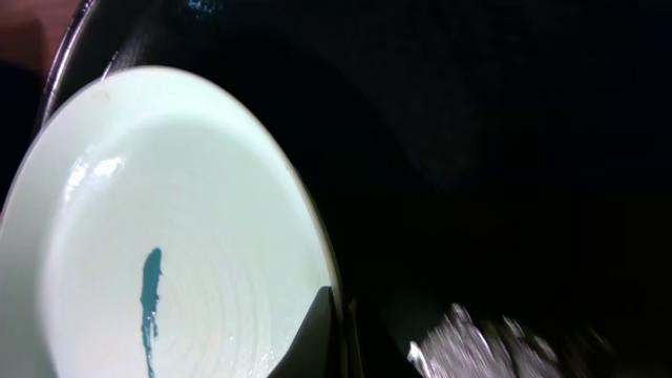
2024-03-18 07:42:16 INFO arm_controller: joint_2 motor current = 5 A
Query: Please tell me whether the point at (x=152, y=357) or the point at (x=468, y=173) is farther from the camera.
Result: The farther one is the point at (x=152, y=357).
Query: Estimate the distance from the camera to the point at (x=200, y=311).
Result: About 128 millimeters.
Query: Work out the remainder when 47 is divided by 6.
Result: The remainder when 47 is divided by 6 is 5.
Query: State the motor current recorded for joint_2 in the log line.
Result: The motor current recorded for joint_2 is 5 A.
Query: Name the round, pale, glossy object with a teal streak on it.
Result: A plate
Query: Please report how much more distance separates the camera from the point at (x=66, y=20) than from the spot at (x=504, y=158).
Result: Around 114 millimeters, I think.
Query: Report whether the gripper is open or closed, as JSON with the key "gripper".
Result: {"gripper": "closed"}
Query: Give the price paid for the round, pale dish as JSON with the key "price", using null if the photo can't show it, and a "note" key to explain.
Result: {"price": null, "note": "The photo can't show what was paid for it."}
